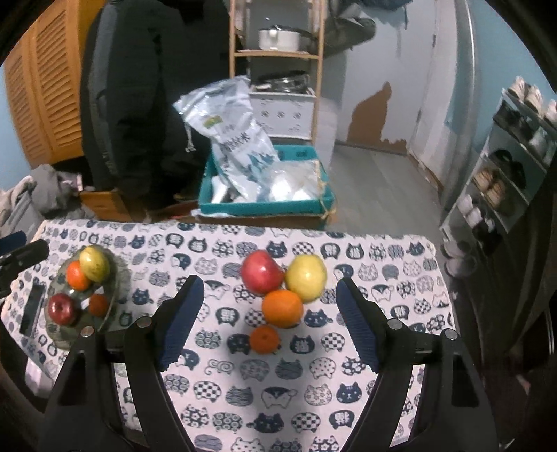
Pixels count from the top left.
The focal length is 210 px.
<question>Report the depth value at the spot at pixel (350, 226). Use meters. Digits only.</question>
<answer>0.974</answer>
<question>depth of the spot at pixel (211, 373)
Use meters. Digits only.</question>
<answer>0.260</answer>
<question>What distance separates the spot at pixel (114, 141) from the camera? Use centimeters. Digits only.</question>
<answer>46.5</answer>
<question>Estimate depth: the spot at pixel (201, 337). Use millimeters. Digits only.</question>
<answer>300</answer>
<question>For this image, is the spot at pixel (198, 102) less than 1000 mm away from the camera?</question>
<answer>yes</answer>
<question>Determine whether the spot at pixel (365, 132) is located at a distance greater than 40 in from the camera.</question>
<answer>yes</answer>
